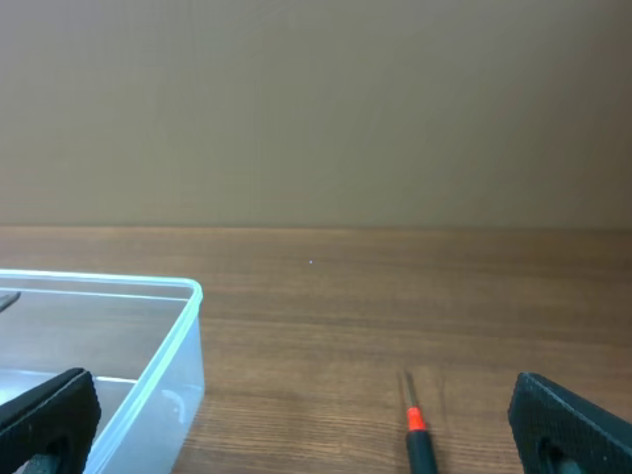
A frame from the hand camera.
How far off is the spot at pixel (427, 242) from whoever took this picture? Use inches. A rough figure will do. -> around 23 inches
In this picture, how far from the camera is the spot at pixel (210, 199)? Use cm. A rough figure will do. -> around 65 centimetres
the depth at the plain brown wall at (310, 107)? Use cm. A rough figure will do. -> around 58 centimetres
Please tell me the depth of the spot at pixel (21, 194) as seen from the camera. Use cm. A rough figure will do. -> around 67 centimetres
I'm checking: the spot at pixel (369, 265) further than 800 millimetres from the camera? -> no
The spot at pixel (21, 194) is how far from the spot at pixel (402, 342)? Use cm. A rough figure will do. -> around 64 centimetres
